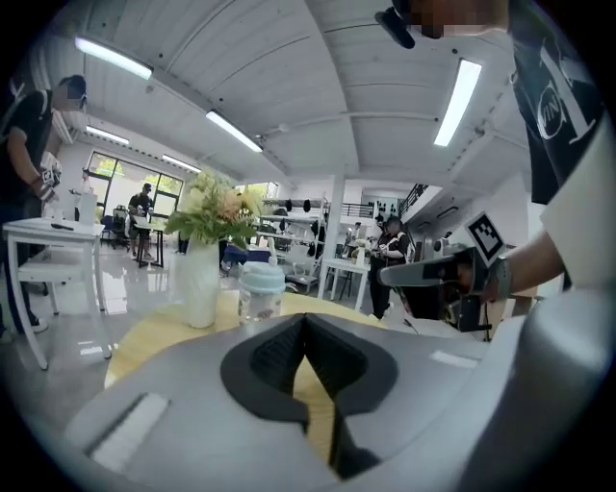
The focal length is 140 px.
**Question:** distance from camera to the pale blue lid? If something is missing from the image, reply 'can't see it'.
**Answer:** 0.26 metres

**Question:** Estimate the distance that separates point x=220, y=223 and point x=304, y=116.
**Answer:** 2.66 metres

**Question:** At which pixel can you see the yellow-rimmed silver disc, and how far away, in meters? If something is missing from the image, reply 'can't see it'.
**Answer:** can't see it

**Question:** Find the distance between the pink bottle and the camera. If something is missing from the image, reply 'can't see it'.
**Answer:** can't see it

